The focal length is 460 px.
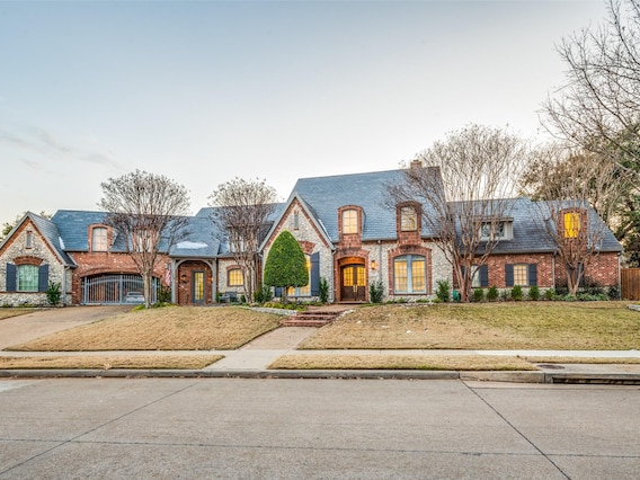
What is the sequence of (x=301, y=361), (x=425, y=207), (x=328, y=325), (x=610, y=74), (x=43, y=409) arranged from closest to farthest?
1. (x=43, y=409)
2. (x=610, y=74)
3. (x=301, y=361)
4. (x=328, y=325)
5. (x=425, y=207)

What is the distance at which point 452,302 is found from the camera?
861 inches

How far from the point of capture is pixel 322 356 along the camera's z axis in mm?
11142

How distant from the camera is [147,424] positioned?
19.6ft

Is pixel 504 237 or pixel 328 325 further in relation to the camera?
pixel 504 237

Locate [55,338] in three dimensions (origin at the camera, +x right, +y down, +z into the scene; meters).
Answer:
(-9.06, 3.38, 15.58)

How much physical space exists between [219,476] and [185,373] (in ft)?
20.1

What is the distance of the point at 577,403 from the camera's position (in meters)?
6.91

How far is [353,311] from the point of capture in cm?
1916

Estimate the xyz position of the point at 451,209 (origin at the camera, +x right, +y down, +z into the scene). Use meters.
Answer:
(5.91, -1.39, 20.64)

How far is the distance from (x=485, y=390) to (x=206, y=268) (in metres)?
22.9

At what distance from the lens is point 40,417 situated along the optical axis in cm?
646

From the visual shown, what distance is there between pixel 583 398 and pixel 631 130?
497 cm

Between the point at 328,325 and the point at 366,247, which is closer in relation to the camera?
the point at 328,325

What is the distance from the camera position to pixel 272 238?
24850mm

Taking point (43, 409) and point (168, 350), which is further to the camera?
point (168, 350)

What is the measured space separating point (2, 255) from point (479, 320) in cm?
2689

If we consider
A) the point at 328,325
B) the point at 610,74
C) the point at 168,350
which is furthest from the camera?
the point at 328,325

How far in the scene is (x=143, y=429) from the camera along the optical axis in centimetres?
569

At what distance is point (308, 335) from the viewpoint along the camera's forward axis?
51.4ft

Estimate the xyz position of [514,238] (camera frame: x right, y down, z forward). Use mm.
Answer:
(10308, -89, 24338)

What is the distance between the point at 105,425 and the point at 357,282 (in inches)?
761

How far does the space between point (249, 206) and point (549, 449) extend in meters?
20.4
